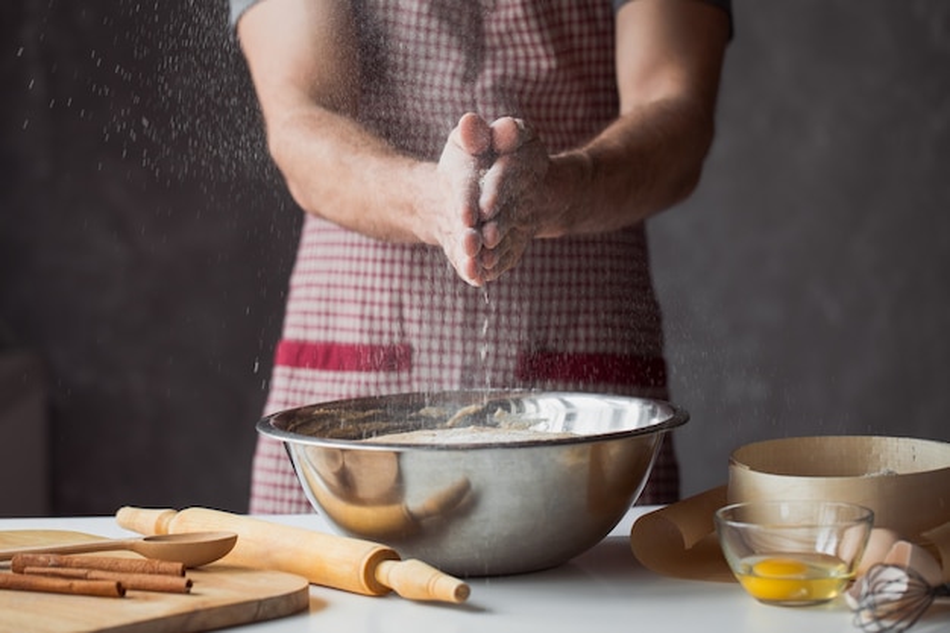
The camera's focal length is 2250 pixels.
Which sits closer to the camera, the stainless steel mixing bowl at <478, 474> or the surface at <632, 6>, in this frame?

stainless steel mixing bowl at <478, 474>

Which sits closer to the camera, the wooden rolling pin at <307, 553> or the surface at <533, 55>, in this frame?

wooden rolling pin at <307, 553>

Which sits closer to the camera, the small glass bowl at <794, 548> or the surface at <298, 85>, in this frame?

small glass bowl at <794, 548>

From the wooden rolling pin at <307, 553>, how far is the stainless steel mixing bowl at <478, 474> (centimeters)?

15

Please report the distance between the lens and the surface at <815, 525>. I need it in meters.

1.70

